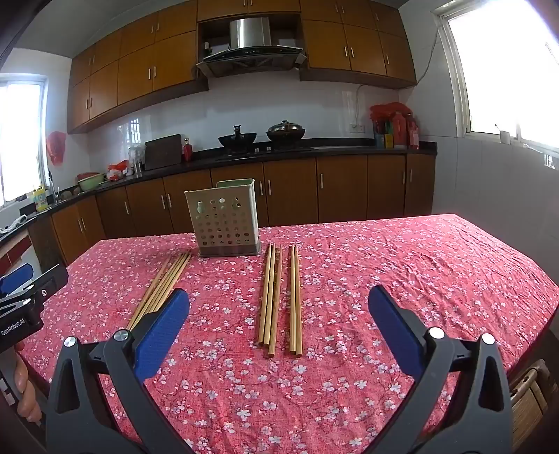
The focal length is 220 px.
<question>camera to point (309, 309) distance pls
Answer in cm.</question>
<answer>Somewhere near 27.3cm.</answer>
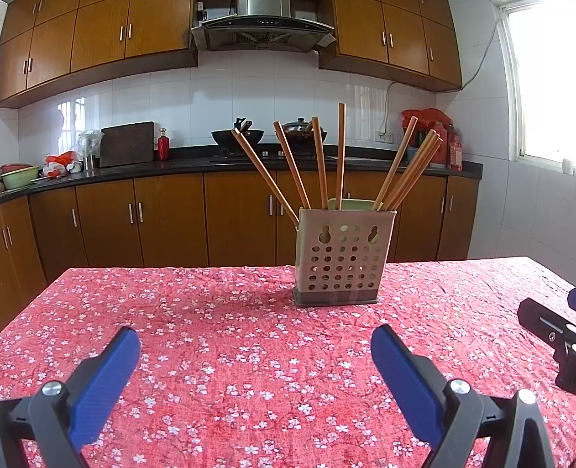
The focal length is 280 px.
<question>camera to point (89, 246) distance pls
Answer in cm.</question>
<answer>Somewhere near 131.7cm.</answer>
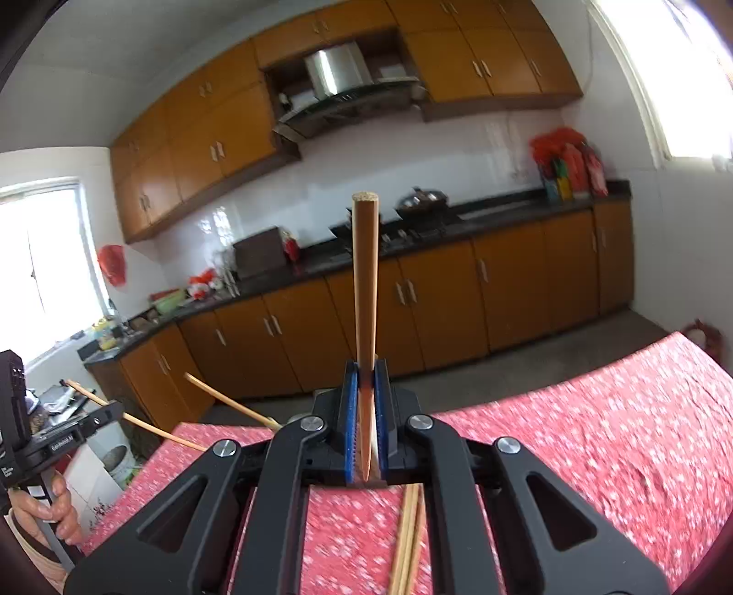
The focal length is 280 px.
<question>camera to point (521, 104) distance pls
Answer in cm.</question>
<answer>Somewhere near 133.5cm.</answer>
